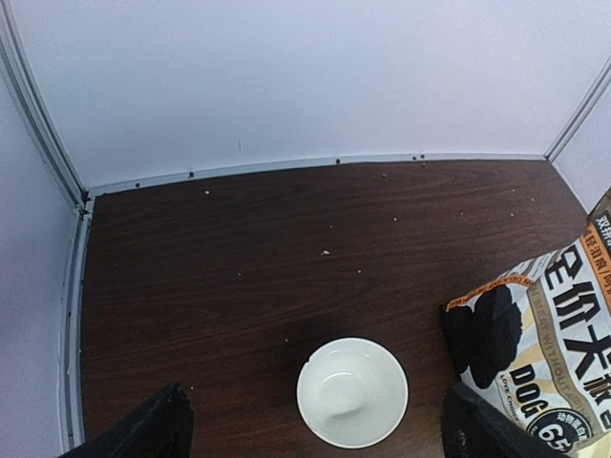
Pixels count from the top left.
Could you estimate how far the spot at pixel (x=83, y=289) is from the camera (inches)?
About 14.6 in.
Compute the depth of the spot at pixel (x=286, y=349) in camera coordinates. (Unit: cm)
About 37.6 cm.
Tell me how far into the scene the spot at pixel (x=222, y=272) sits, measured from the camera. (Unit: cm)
About 42.3 cm.
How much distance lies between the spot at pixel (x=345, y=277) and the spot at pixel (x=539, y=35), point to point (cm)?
About 60.0 cm.
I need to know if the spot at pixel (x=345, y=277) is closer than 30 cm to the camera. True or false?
False.
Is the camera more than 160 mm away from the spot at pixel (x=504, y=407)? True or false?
True.
